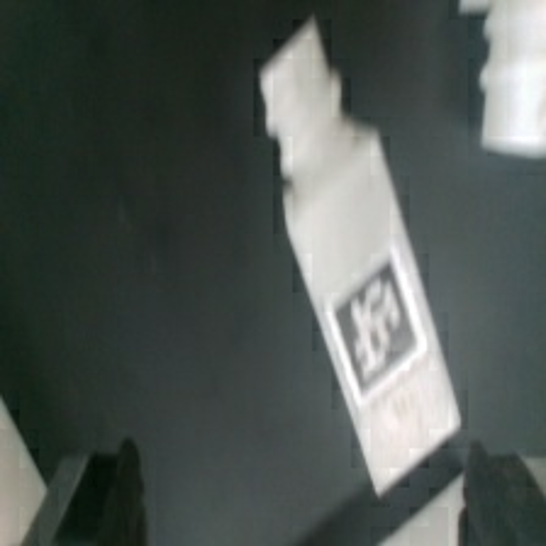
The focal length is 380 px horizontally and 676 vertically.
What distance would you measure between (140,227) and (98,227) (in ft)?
0.049

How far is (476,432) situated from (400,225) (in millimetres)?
79

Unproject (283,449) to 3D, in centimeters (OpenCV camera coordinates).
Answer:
(0.3, 4.2, 15.9)

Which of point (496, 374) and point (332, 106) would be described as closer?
point (332, 106)

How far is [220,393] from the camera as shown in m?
0.155

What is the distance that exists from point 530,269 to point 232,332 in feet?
0.381

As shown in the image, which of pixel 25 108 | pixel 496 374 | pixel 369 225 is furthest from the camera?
pixel 496 374

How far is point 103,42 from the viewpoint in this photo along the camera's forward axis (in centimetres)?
13.2

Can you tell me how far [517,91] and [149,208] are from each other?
0.407 feet

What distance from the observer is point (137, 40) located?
0.133 metres

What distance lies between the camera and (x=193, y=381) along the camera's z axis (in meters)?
0.153

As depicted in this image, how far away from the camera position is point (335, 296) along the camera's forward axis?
0.117 meters

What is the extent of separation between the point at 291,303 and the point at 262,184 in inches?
1.12

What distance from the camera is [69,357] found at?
0.493 feet

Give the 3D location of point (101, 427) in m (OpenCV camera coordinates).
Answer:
(-0.071, 0.036, 0.156)

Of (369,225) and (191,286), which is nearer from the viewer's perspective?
(369,225)

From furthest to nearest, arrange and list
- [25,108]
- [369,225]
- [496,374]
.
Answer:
[496,374] > [25,108] > [369,225]

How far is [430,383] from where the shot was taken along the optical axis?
0.120 metres

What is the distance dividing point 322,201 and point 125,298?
0.265ft

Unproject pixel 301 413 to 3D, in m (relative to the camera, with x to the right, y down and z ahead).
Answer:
(0.010, 0.033, 0.157)

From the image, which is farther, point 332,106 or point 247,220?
point 247,220

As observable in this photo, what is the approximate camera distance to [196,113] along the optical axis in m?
0.137

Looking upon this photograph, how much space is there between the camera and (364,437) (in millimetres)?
123
